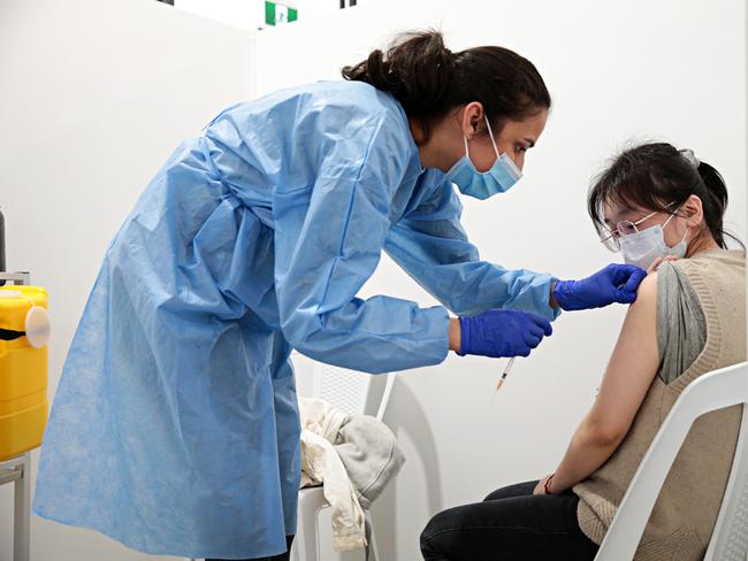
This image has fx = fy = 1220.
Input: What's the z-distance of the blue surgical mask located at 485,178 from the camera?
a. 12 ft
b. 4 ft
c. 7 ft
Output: c. 7 ft
